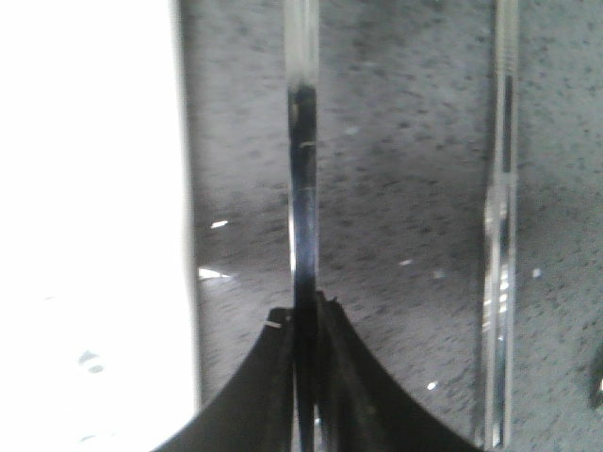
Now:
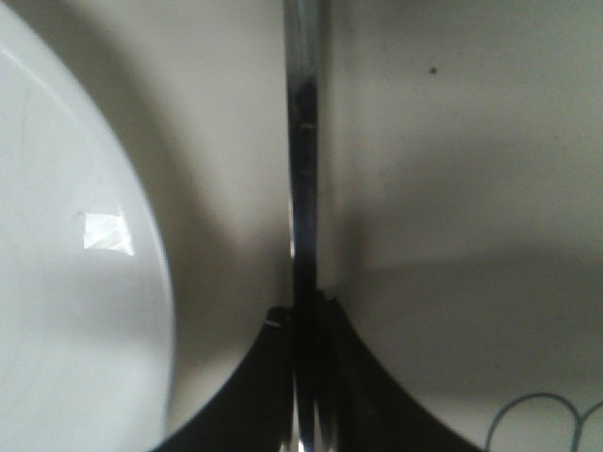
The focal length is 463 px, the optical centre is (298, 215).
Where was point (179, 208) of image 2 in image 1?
out of view
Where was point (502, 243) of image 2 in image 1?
out of view
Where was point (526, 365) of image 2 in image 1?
out of view
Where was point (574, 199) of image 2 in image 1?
out of view
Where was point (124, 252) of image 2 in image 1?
out of view
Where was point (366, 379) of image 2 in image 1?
on the gripper
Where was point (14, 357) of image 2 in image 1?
out of view
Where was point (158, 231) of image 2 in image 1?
out of view
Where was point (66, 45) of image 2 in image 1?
out of view
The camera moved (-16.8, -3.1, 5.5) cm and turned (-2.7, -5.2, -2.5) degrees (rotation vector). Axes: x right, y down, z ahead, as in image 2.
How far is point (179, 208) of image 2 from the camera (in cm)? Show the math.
Same point in image 1: out of view, so can't triangulate
Depth by eye ≈ 11.9 cm
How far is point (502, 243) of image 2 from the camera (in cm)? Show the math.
Same point in image 1: out of view, so can't triangulate
Depth by eye ≈ 12.0 cm
